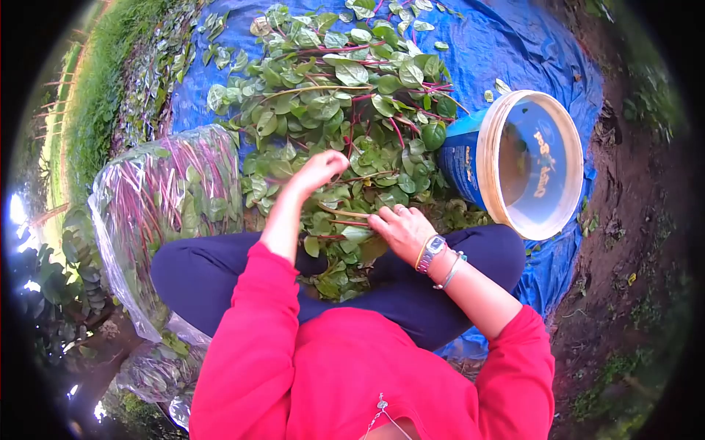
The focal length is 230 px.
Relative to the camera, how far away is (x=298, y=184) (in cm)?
36.3

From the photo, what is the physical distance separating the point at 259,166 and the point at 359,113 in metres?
0.300

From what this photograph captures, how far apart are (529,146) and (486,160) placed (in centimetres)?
34.0

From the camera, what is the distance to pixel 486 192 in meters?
0.343

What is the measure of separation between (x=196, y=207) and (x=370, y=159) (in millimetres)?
414

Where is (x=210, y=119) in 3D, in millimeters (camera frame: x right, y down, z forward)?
(-446, -318, 518)

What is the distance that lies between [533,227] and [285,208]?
1.636ft

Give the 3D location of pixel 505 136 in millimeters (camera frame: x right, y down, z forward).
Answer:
(404, -242, 486)

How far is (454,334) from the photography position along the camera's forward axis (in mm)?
784

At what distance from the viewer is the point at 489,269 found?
31.2 cm

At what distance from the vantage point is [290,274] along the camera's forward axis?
0.334 meters

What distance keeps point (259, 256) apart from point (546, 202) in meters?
0.650

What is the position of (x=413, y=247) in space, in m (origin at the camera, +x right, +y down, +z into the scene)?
(0.085, 0.034, 0.338)

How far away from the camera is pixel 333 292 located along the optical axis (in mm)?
670

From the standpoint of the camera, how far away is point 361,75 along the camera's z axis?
0.431 meters

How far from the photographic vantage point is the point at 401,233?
34.4 cm

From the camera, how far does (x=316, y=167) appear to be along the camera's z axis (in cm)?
38.7
